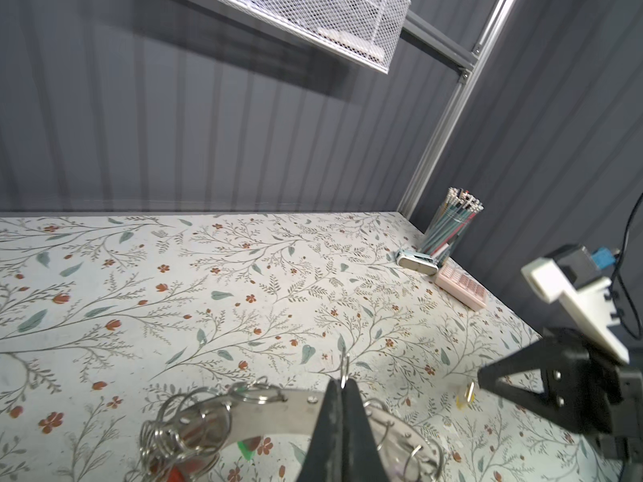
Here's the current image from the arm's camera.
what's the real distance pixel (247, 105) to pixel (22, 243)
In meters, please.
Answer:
Looks like 0.399 meters.
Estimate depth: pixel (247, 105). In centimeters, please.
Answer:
Roughly 54.8 centimeters from the viewpoint.
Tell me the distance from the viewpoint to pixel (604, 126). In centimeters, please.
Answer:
Approximately 52.6 centimeters.
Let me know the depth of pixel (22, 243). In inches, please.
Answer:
That's 16.3 inches.
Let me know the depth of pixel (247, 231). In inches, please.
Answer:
Estimated at 23.3 inches.
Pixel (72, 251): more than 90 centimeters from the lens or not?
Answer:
no
